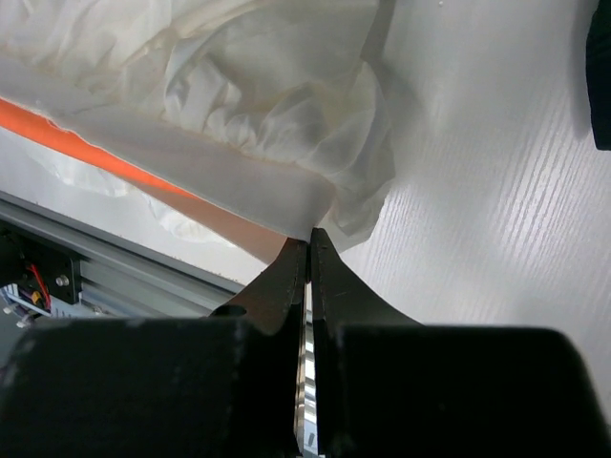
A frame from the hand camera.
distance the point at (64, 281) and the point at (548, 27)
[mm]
529 mm
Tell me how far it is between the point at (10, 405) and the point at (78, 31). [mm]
301 mm
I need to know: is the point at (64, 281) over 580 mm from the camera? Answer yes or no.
no
